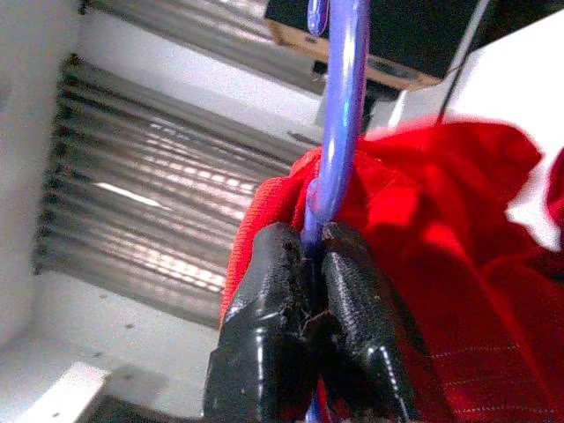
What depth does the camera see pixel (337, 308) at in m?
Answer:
0.066 metres.
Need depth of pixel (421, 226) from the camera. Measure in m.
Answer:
0.123 metres, roughly.
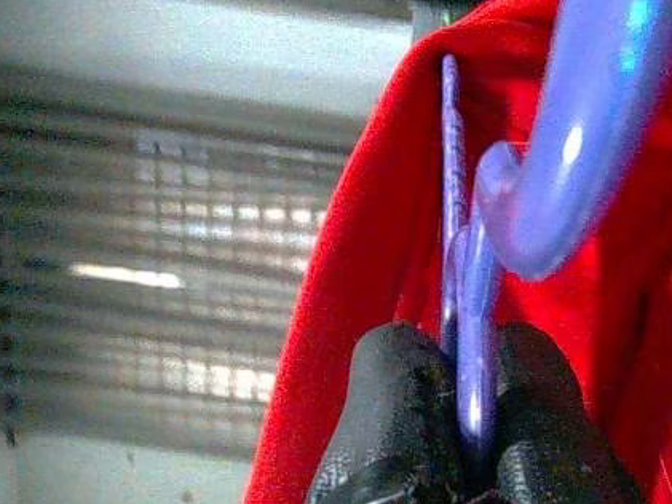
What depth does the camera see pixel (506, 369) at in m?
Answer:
0.072 metres.
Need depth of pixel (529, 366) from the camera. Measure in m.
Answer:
0.072 metres, roughly.
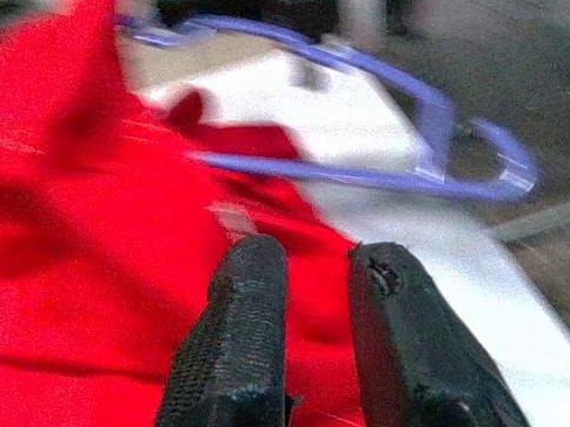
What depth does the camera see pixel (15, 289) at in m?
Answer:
0.220 metres.
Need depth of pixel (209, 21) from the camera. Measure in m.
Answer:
0.234 metres, roughly.
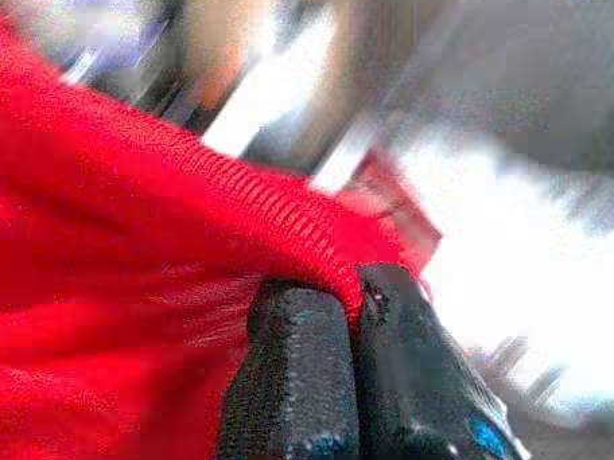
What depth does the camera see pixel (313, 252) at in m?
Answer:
0.076 metres.
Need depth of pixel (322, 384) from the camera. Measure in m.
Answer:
0.061 metres, roughly.
